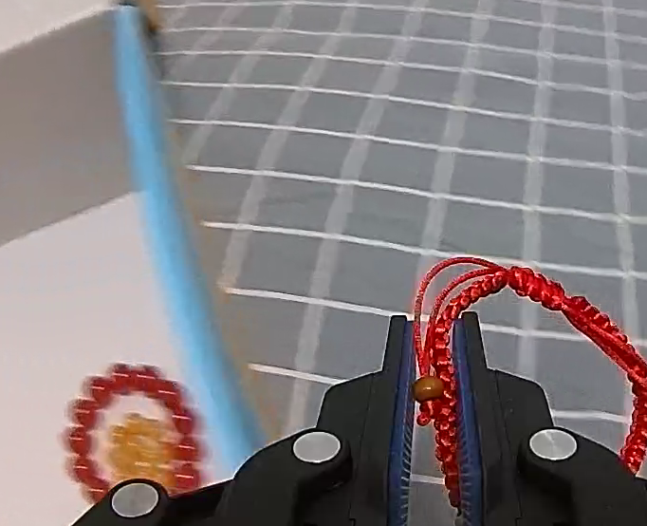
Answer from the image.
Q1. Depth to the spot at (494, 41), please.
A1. about 37.8 cm

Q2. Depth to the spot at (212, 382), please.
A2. about 14.3 cm

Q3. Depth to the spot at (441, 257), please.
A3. about 28.1 cm

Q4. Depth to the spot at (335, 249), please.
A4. about 29.3 cm

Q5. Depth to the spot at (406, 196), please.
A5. about 30.6 cm

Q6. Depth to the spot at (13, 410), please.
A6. about 26.7 cm

